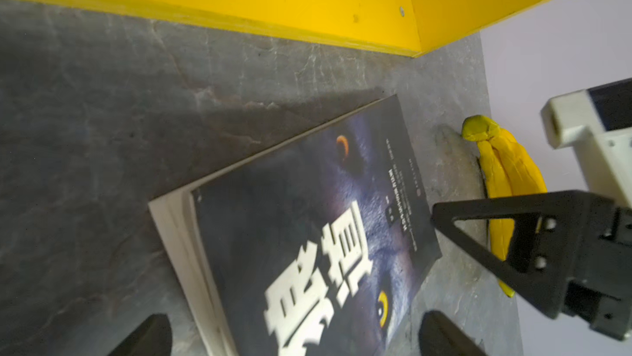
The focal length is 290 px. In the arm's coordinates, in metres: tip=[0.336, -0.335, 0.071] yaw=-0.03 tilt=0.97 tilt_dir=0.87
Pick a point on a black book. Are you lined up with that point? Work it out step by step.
Black book: pixel (299, 240)
Where the gripper would land, going straight down: (240, 319)
Error right in the image: about 0.036 m
Error up in the image: about 0.027 m
Image right, in the arm's axes = (cos(yaw), sin(yaw)) = (cos(-0.03), sin(-0.03)) = (1.000, -0.030)
Image up, in the arm's axes = (-sin(yaw), cos(yaw)) = (0.030, 1.000)
Move = error right * image right + error up * image up = 0.036 * (1.000, -0.030) + 0.027 * (0.030, 1.000) = (0.037, 0.026) m
Goal = tip + move = (0.336, -0.335) + (0.037, 0.026) = (0.373, -0.309) m
Distance to move = sqrt(0.037^2 + 0.026^2) = 0.045 m
Lined up (within 0.02 m)? 0.045 >= 0.02, so no
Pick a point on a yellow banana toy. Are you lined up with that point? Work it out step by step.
Yellow banana toy: pixel (511, 171)
Where the gripper would land, going straight down: (240, 319)
Error right in the image: about 0.412 m
Error up in the image: about 0.109 m
Image right, in the arm's axes = (cos(yaw), sin(yaw)) = (cos(-0.03), sin(-0.03)) = (1.000, -0.030)
Image up, in the arm's axes = (-sin(yaw), cos(yaw)) = (0.030, 1.000)
Move = error right * image right + error up * image up = 0.412 * (1.000, -0.030) + 0.109 * (0.030, 1.000) = (0.415, 0.097) m
Goal = tip + move = (0.336, -0.335) + (0.415, 0.097) = (0.751, -0.238) m
Distance to move = sqrt(0.415^2 + 0.097^2) = 0.426 m
Lined up (within 0.02 m)? 0.426 >= 0.02, so no
